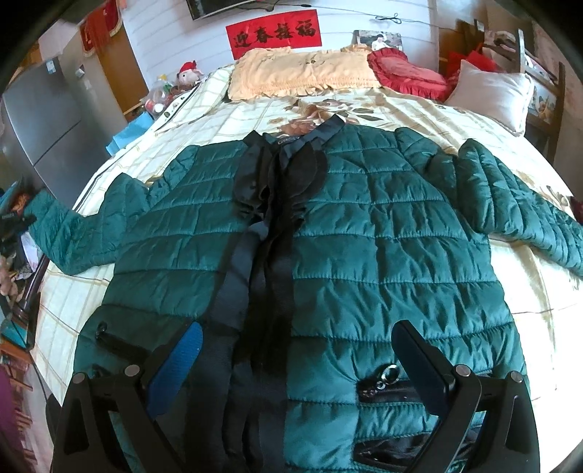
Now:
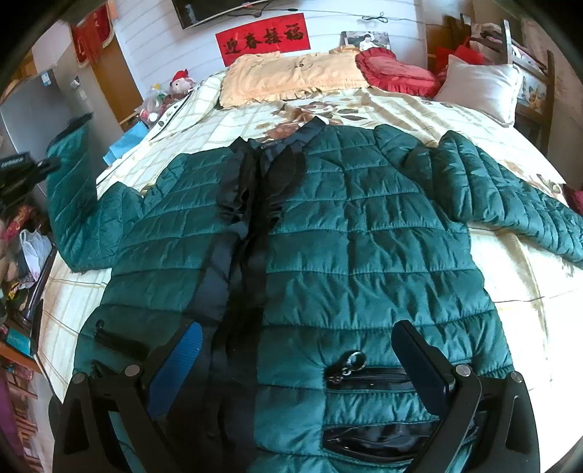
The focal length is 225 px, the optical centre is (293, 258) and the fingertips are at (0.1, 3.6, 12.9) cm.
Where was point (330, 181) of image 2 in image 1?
[353, 183]
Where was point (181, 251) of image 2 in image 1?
[194, 251]
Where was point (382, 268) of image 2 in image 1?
[412, 278]
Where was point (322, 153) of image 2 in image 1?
[343, 153]
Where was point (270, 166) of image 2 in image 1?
[289, 163]
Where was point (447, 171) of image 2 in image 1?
[471, 181]
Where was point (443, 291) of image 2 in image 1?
[469, 303]
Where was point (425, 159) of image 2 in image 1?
[449, 167]
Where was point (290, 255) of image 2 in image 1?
[319, 261]
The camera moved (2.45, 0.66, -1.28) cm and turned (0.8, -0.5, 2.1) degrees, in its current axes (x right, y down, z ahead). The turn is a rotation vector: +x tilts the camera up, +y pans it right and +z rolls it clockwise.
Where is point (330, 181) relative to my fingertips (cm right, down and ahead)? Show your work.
Match in image 1: (353, 183)
Lens distortion: too large to triangulate
Depth ~ 25.7 cm
Right of the camera ~ 4.4 cm
Down from the camera ~ -9.2 cm
Offset = (right, down, depth) - fingertips = (4.4, -9.2, 25.7) - (0.1, 3.6, 12.9) = (4.3, -12.8, 12.8) cm
Would the fingertips close on that exact spot? no
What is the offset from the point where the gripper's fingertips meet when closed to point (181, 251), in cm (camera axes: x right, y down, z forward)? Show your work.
Match in image 1: (194, 251)
Lens distortion: too large to triangulate
Depth ~ 22.4 cm
Right of the camera ~ -12.2 cm
Down from the camera ~ -0.7 cm
Offset = (right, down, depth) - fingertips = (-12.2, -0.7, 22.4) - (0.1, 3.6, 12.9) = (-12.3, -4.3, 9.5) cm
Would the fingertips close on that exact spot? no
